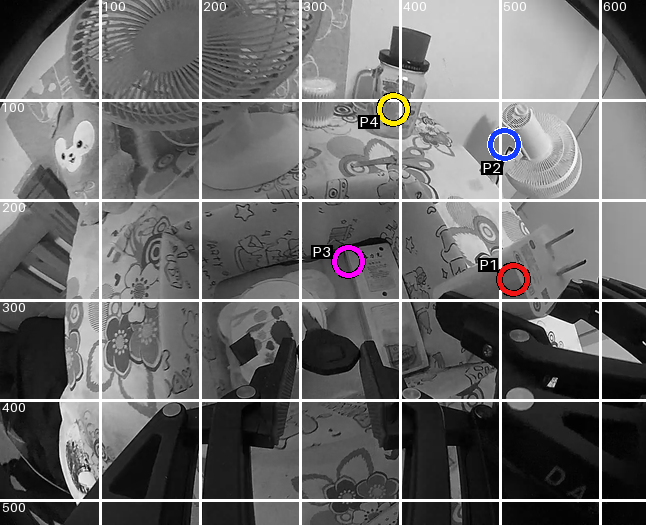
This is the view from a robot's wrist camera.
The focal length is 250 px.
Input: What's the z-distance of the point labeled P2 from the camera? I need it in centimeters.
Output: Maybe 65.6 centimetres.
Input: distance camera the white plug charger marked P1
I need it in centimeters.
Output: Estimated at 6.7 centimetres.
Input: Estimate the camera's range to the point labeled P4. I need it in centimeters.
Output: Depth: 28.9 centimetres.
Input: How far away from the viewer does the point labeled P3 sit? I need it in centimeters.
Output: Maybe 22.9 centimetres.
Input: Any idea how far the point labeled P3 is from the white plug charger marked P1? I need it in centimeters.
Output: The distance is about 16.9 centimetres.
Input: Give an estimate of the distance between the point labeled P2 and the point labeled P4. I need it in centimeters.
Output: ~74.4 centimetres
